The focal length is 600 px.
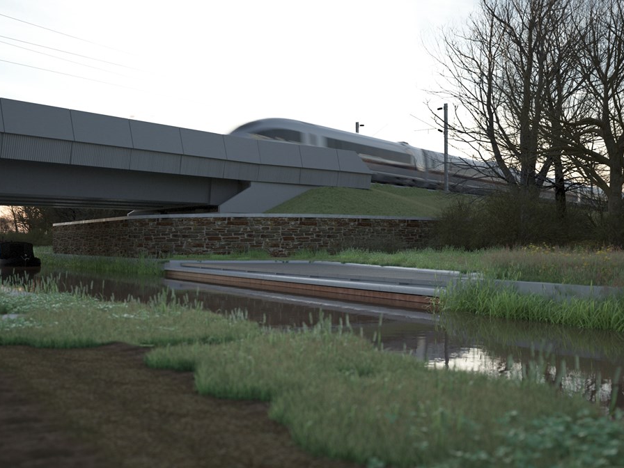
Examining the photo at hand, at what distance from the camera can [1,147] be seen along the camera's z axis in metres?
22.8

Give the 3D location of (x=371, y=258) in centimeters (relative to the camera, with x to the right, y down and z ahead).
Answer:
(196, 82, 1973)

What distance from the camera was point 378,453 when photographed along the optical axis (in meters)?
3.19

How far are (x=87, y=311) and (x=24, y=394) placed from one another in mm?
4241

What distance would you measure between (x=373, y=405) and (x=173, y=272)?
739 inches

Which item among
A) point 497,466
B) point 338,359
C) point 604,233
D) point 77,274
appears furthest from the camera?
point 77,274

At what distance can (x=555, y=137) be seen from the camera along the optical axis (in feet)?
62.3

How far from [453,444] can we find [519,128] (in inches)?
789

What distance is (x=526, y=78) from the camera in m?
21.0

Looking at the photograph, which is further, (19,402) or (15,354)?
(15,354)

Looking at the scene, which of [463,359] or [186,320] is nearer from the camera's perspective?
[463,359]

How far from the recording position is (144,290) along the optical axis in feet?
50.2

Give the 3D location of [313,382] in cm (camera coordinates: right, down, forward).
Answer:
(1, 111, 444)

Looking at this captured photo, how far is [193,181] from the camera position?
30204mm

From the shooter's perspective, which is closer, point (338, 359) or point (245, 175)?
point (338, 359)

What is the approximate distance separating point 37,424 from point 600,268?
956 centimetres

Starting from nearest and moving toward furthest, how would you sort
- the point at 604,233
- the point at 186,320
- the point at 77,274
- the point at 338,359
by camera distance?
the point at 338,359, the point at 186,320, the point at 604,233, the point at 77,274

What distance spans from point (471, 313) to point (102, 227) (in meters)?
27.6

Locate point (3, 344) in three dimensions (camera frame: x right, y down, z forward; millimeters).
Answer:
(-3369, 1207, 6484)

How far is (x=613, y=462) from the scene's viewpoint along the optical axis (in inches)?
117

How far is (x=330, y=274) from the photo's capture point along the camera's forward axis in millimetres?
15795

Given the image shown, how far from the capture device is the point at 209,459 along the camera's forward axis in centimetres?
317

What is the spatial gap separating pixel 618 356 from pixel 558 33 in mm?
17521
